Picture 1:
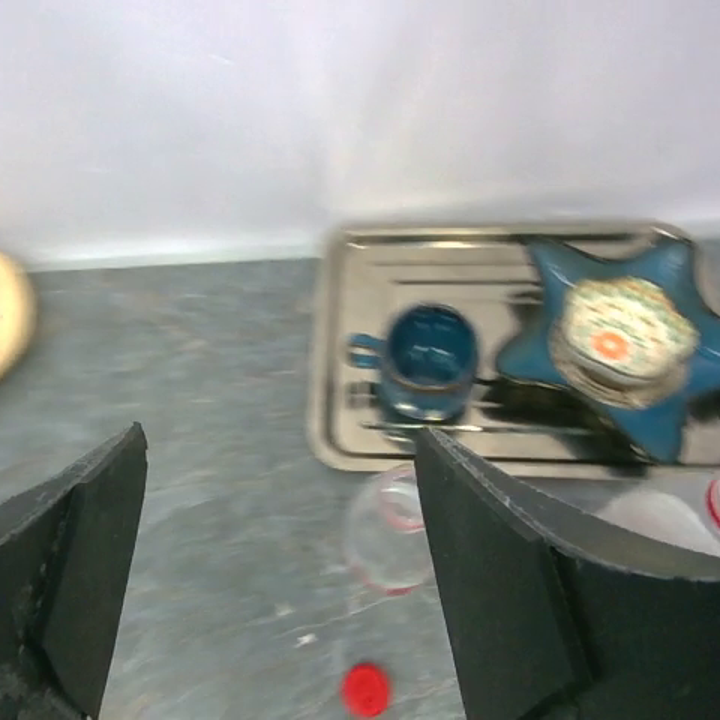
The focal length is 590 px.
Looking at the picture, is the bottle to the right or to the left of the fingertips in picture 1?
right
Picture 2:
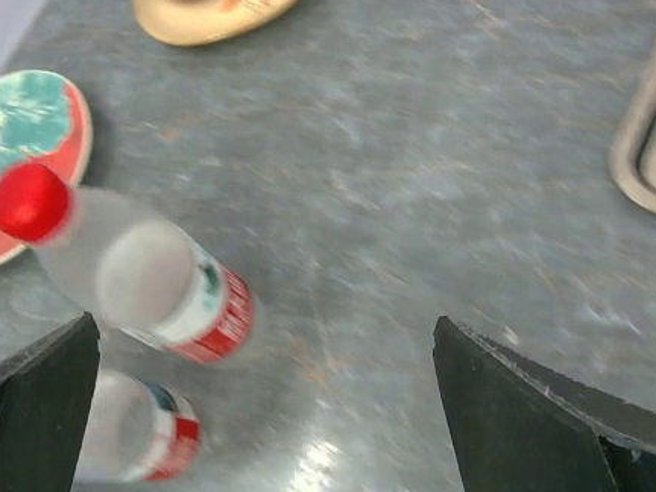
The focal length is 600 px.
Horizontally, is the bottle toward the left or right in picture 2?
left
